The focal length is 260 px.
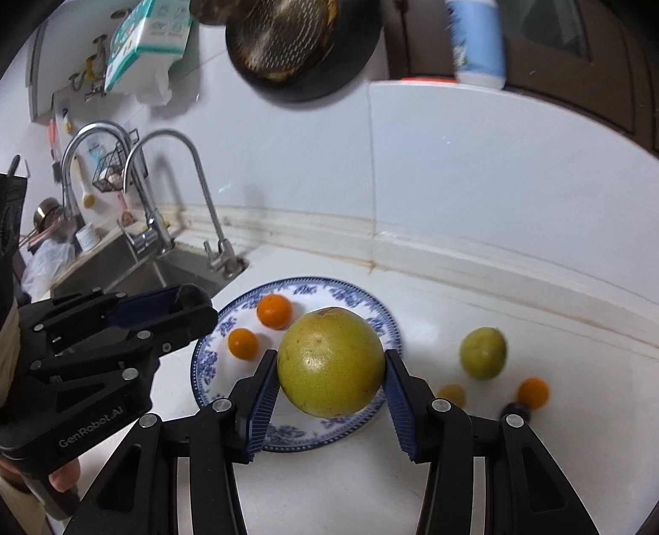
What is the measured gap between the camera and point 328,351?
9.3 centimetres

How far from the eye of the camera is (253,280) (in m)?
0.374

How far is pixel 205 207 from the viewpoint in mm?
527

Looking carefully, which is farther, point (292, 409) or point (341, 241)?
point (341, 241)

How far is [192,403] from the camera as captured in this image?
212 millimetres

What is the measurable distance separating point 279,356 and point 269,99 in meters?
0.352

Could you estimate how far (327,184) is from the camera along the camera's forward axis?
0.352m

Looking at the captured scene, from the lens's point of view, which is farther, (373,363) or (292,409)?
(292,409)

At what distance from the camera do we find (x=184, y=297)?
0.466 ft

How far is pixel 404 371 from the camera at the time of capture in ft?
0.308

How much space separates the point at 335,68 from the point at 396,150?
120 millimetres

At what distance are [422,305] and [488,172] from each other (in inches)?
6.85

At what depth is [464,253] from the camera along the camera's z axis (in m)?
0.297

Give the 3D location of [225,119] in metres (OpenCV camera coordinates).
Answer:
(-0.173, -0.253, 0.366)

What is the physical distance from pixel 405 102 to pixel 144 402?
32.5 cm

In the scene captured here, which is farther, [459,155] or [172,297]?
[459,155]

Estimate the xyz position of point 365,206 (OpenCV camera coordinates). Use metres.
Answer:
(0.048, -0.082, 0.343)

